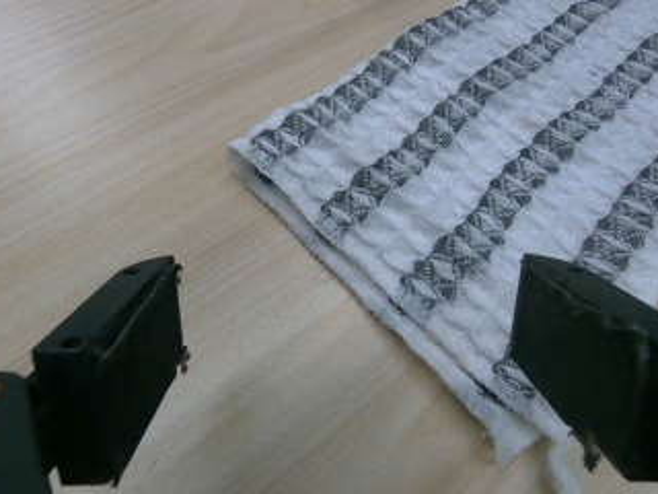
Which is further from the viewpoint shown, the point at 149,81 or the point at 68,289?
the point at 149,81

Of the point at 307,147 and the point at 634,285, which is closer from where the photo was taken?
the point at 634,285

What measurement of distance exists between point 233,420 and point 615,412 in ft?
0.288

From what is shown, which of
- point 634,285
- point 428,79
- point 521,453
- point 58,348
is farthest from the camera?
point 428,79

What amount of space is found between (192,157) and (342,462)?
4.56 inches

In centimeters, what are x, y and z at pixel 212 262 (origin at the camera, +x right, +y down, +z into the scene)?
(-3.8, 0.5, 14.3)

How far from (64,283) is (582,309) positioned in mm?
140

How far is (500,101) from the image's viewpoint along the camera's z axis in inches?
7.26

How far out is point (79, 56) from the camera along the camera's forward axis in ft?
0.632

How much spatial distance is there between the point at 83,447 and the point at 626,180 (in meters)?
0.184

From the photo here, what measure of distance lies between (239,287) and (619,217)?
0.131 meters

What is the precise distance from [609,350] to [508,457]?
6.1 cm

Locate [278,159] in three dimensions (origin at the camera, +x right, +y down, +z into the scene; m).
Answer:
(-0.019, -0.033, 0.166)

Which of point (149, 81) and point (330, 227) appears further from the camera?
point (149, 81)

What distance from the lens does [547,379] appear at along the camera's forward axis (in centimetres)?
8.5

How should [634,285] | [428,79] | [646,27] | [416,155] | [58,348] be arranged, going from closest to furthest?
[58,348] < [634,285] < [416,155] < [428,79] < [646,27]

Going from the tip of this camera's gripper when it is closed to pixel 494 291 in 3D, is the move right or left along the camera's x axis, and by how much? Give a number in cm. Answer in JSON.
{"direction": "right", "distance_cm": 4.6}

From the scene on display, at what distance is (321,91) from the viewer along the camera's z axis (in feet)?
0.604

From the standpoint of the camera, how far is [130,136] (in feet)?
0.556

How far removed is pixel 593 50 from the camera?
203mm

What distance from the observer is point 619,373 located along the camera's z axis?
0.222 ft

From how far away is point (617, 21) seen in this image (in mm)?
214

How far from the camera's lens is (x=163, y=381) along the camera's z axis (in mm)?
85

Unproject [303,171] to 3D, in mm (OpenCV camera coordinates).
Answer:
(-10, -27, 163)

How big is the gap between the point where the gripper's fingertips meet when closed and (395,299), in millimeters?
30

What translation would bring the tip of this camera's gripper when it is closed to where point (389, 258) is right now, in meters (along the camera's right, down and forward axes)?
(0.014, -0.004, 0.032)

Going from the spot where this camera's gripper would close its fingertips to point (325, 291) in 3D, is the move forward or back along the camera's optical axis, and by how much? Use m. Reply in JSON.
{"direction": "forward", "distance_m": 0.025}
